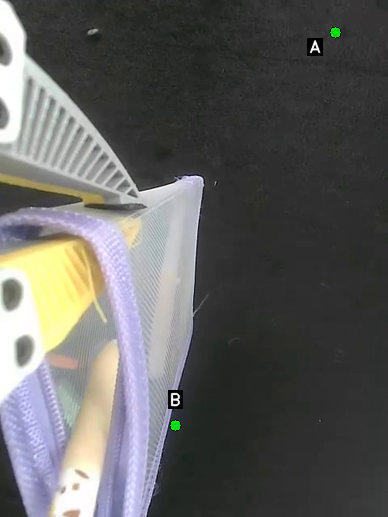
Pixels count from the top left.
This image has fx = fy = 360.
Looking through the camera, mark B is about 32.8 centimetres away.
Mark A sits 33.5 centimetres from the camera.
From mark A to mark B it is 38.5 centimetres.
